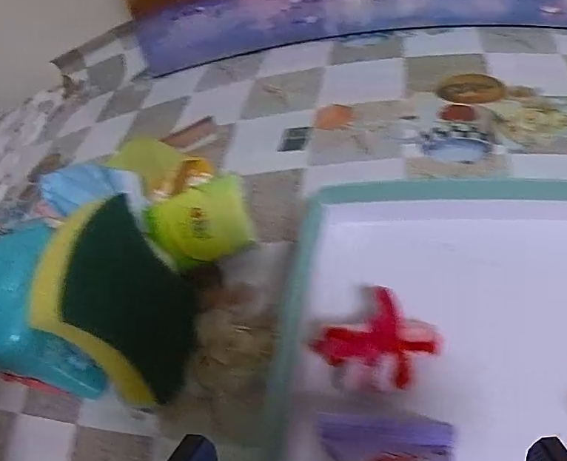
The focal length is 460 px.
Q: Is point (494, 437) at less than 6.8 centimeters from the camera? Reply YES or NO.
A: NO.
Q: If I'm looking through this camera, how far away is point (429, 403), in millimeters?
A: Maybe 185 millimeters.
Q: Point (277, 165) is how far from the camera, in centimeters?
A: That's 32 centimeters.
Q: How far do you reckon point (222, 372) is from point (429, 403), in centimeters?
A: I'd say 11 centimeters.
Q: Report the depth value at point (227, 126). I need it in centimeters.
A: 37 centimeters or so.
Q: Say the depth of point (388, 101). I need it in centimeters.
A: The camera is 32 centimeters from point (388, 101).
